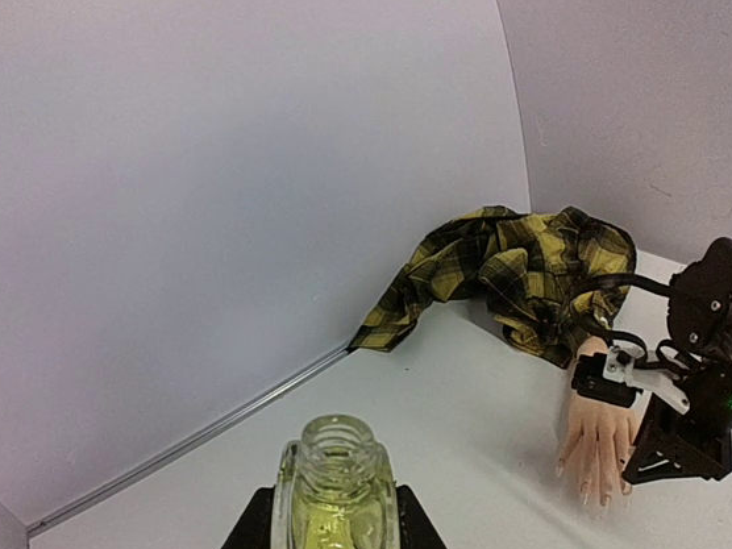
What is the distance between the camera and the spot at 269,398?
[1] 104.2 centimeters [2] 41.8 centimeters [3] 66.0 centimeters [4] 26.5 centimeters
3
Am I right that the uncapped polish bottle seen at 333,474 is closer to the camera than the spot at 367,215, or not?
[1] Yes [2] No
1
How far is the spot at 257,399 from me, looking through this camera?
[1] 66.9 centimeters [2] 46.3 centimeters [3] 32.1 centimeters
1
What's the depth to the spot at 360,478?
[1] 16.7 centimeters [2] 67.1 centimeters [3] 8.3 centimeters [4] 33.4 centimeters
3
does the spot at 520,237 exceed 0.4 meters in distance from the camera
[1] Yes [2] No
1
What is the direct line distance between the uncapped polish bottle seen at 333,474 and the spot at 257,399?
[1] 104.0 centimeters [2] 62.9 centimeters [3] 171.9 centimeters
2
